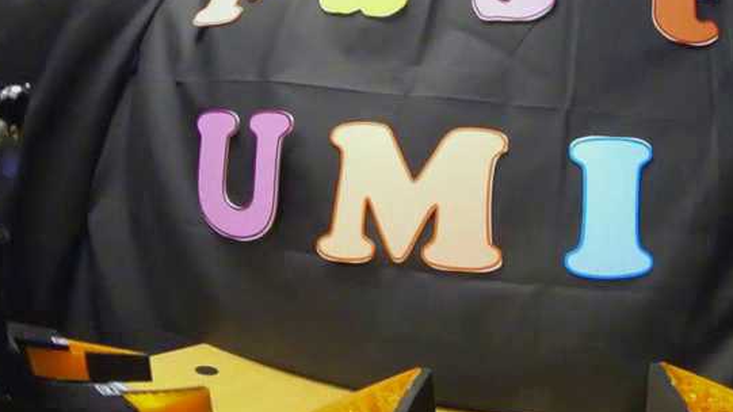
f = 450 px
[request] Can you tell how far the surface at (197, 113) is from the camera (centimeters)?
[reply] The camera is separated from the surface at (197, 113) by 106.6 centimeters.
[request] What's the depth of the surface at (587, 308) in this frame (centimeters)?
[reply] From where the picture was taken, the surface at (587, 308) is about 71.9 centimeters away.
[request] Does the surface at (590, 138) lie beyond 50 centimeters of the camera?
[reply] Yes.
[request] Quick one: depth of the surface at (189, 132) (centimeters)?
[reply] The distance from the camera to the surface at (189, 132) is 106.9 centimeters.
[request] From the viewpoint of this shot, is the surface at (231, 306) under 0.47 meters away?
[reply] No.
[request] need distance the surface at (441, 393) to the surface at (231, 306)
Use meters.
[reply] The distance of the surface at (441, 393) from the surface at (231, 306) is about 0.526 meters.
